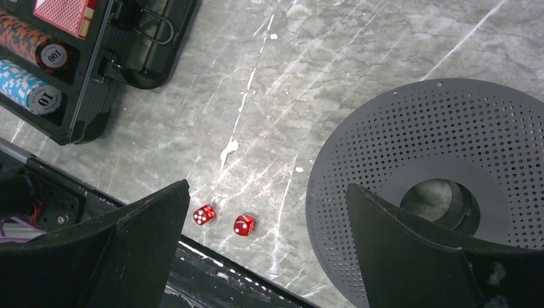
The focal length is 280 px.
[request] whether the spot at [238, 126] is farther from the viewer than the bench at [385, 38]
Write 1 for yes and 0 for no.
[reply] 1
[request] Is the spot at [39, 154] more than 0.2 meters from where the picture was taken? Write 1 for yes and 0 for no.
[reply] 1
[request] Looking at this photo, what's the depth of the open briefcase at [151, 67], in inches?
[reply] ~12.3 inches
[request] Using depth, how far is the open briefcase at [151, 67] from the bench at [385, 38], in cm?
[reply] ~25.0 centimeters
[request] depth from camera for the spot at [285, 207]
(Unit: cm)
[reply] ~30.6 centimeters
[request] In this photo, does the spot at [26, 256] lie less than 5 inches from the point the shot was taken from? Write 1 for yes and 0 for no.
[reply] 1
